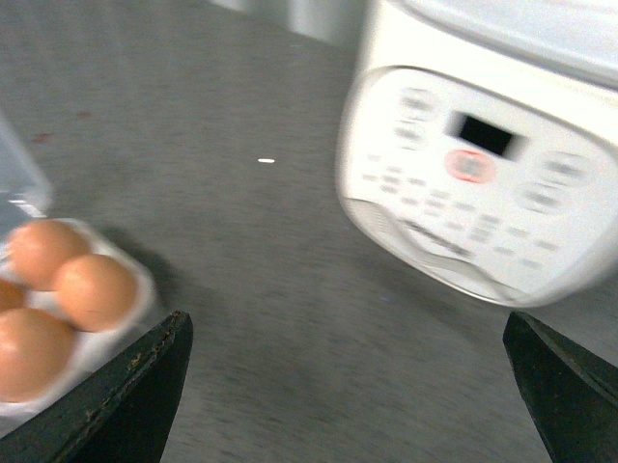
- How much farther away does the spot at 104,144 sit than the spot at 586,151? Give it in millimetres. Leave out the unit.
= 212
- How much farther away does the spot at 323,133 sit than the spot at 508,74? Give it in millimetres. Leave out the unit.
= 220
- How much farther away does the spot at 454,301 sit than the spot at 552,59? Give it in millimetres. Leave out the unit.
= 118
